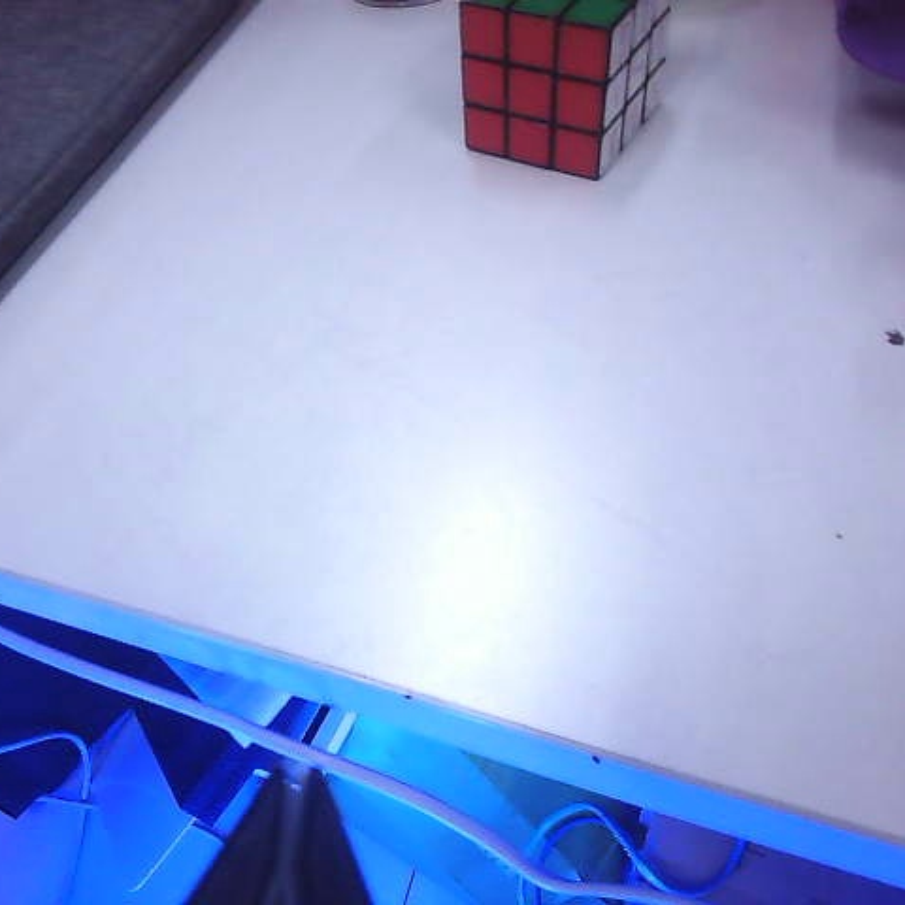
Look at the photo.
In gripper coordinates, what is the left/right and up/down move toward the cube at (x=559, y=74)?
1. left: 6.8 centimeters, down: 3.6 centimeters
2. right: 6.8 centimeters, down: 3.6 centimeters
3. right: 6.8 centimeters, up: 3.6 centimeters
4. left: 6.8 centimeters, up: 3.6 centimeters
3.
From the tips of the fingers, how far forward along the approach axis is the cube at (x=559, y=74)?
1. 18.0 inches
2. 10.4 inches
2.
